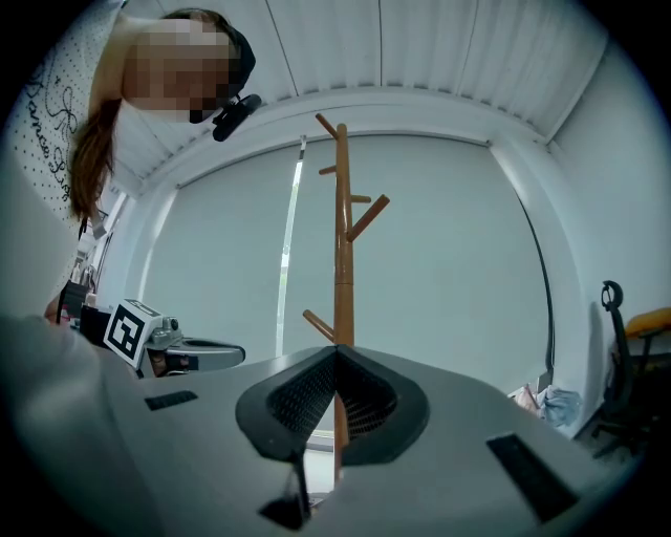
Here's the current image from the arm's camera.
Work out how far the spot at <264, 179> is from the spot at <391, 155>. [metres] Number only.
0.960
Find the coat rack. Give the pixel, then the depth in metres.
<342, 240>, 0.272m
Can you tell how far the spot at <238, 208> is from the camera, in metres? Number only.
1.022
